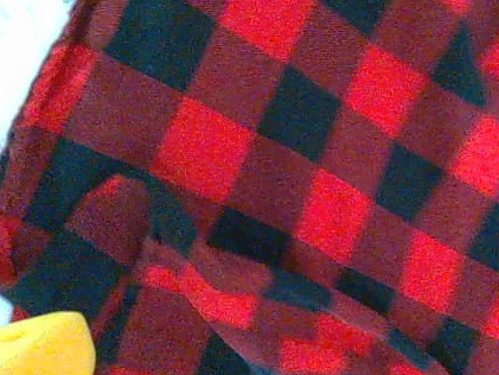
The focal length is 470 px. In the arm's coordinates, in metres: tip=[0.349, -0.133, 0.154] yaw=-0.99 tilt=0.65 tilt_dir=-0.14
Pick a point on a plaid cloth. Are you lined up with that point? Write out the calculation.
Plaid cloth: pixel (322, 173)
Going straight down, the gripper lands at: (198, 254)
Error right in the image: about 0.072 m
Error up in the image: about 0.034 m
Image right, in the arm's axes = (cos(yaw), sin(yaw)) = (cos(-0.99), sin(-0.99)) = (0.549, -0.836)
Image up, in the arm's axes = (-sin(yaw), cos(yaw)) = (0.836, 0.549)
Move = error right * image right + error up * image up = 0.072 * (0.549, -0.836) + 0.034 * (0.836, 0.549) = (0.068, -0.042) m
New position = tip + move = (0.349, -0.133) + (0.068, -0.042) = (0.417, -0.175) m
Distance to move = sqrt(0.068^2 + (-0.042)^2) = 0.080 m
Lined up (within 0.02 m)? 0.080 >= 0.02, so no
